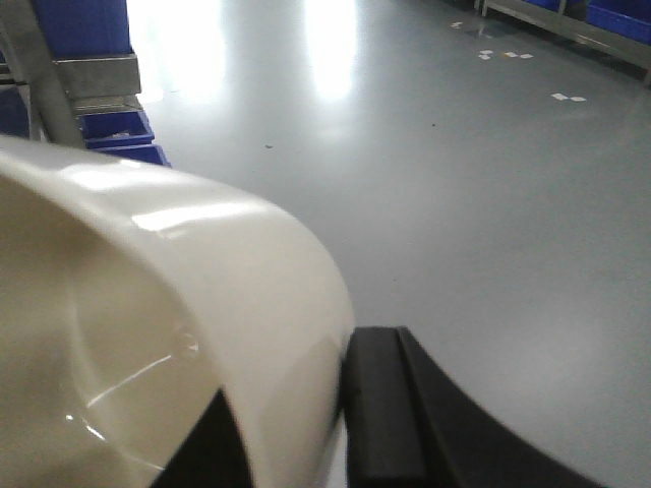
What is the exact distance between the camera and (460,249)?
1.578m

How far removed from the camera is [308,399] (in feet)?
0.307

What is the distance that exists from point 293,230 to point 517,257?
60.61 inches

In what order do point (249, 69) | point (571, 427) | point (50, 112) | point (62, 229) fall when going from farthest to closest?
point (249, 69) → point (571, 427) → point (50, 112) → point (62, 229)

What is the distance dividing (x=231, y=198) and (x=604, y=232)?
1.761 metres

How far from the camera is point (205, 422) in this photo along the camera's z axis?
0.264ft

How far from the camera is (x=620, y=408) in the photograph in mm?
1140

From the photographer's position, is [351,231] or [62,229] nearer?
[62,229]

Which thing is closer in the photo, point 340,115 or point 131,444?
point 131,444

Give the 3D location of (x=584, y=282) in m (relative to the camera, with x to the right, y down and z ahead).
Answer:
(0.751, 0.162, 1.450)

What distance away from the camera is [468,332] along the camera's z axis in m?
1.321

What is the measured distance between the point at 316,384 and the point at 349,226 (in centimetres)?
159.7

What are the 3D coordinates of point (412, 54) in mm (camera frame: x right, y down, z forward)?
(512, -985, 2886)

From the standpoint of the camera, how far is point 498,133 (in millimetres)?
2138

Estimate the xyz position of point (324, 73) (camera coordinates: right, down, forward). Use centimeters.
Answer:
(1.1, -82.4, 271.7)

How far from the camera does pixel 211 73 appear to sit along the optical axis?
2785 millimetres

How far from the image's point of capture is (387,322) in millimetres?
1361

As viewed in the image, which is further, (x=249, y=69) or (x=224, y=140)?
(x=249, y=69)

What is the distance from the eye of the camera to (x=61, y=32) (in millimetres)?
738

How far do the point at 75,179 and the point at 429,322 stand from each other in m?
1.334

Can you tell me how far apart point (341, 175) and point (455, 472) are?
6.201 feet

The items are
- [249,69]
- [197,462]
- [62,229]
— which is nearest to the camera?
[197,462]

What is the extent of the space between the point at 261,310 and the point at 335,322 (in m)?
0.024
